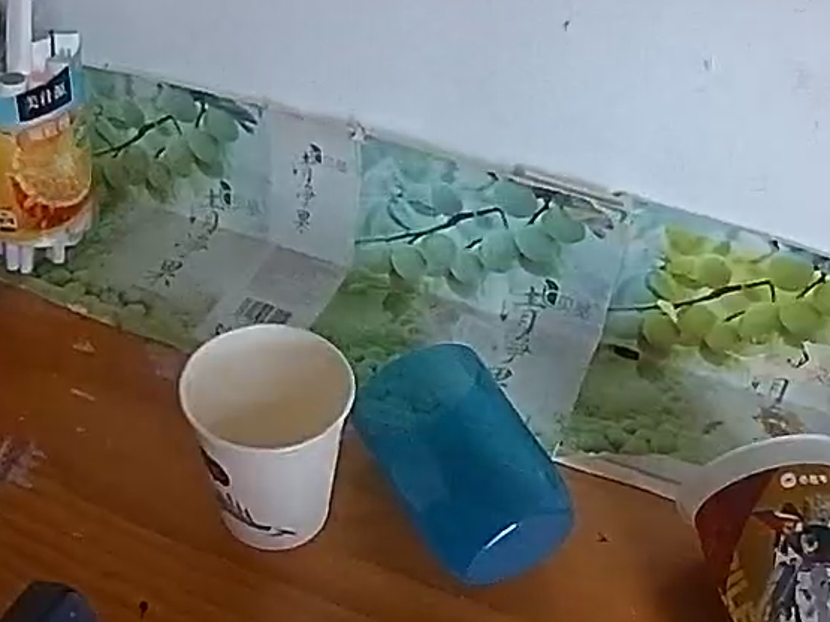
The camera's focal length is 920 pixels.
### Looking through the camera, which side of the blue cup at [483, 497] does the white paper cup at [266, 395] not sit on, left or right?
right

### Seen from the camera, which direction should I sweep my arm to get from the white paper cup at [266, 395] over to the blue cup at [483, 497]: left or right?
right

